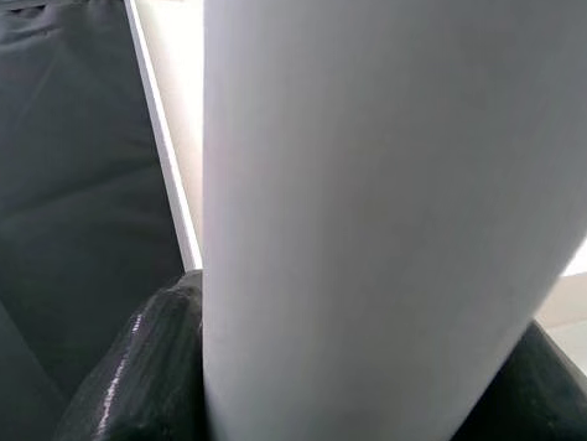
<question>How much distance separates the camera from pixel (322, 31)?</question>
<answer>About 0.045 m.</answer>
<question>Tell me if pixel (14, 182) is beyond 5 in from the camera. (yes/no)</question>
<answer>Yes.</answer>
